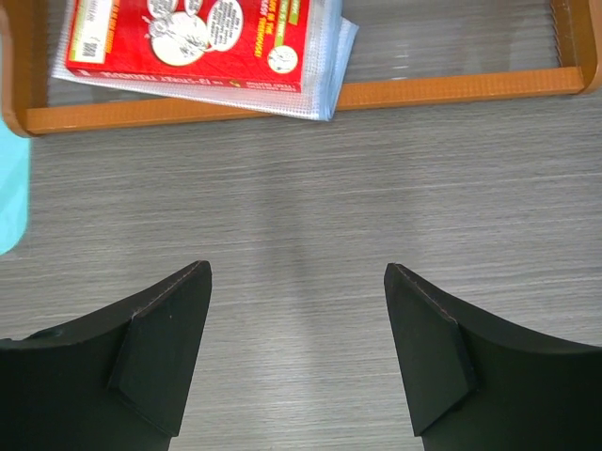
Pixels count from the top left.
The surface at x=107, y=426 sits 3.0 inches from the camera.
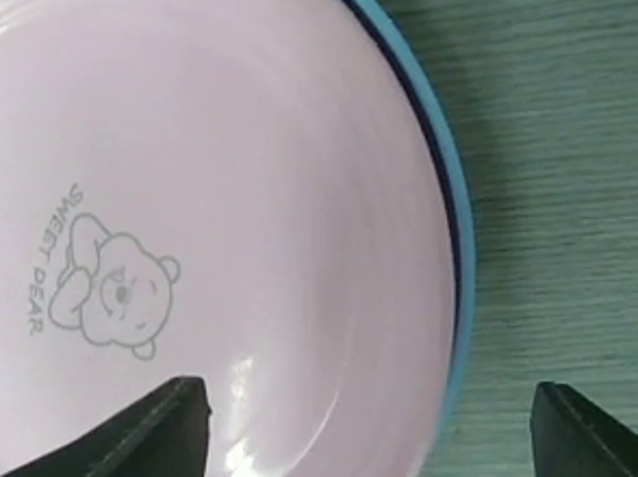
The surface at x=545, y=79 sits 8.8 inches from the camera.
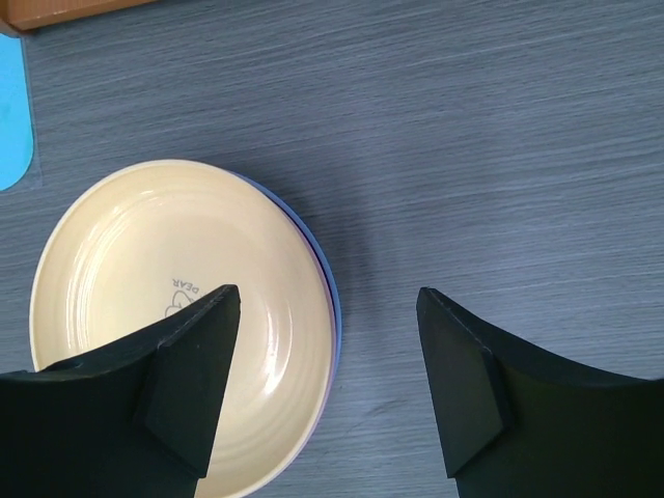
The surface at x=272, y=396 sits 10.0 inches from the camera.
